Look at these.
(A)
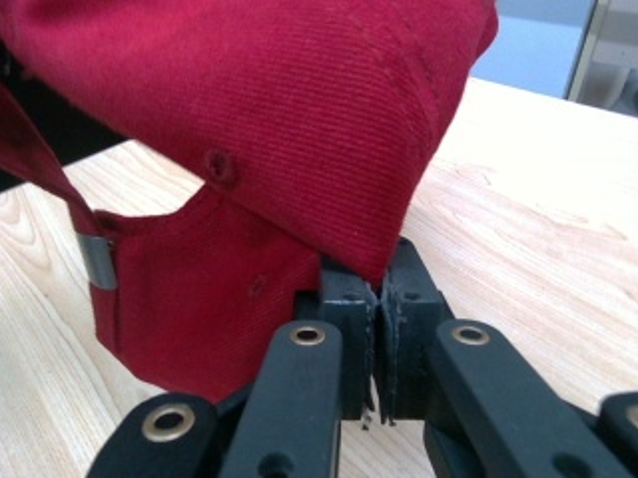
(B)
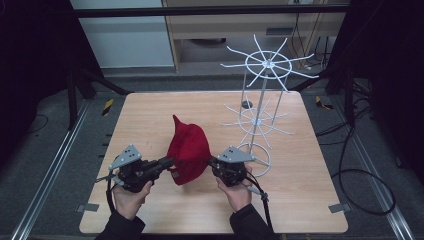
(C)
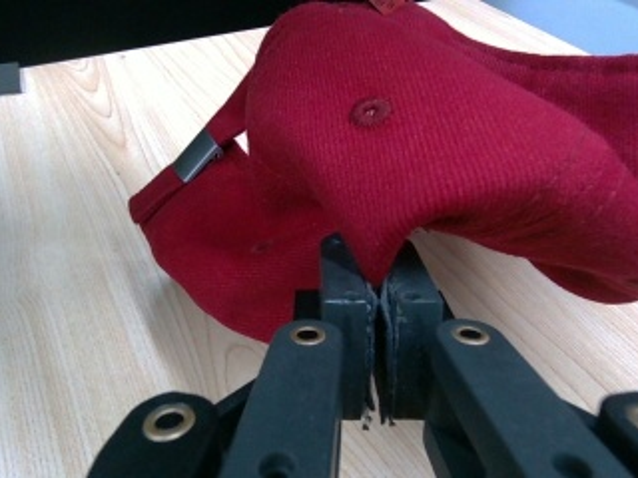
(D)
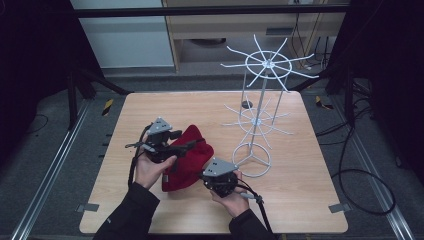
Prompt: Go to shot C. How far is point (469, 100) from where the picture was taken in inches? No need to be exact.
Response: 3 inches

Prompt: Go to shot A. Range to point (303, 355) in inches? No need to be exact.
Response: 3 inches

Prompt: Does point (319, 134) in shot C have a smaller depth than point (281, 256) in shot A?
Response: Yes

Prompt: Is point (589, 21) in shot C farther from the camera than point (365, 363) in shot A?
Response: Yes

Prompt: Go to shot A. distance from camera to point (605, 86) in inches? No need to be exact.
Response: 60 inches

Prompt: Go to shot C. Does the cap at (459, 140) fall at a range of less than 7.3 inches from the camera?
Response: Yes

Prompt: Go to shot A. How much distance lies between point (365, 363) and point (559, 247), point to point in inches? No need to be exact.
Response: 10 inches

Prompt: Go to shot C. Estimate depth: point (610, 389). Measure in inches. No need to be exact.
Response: 8 inches

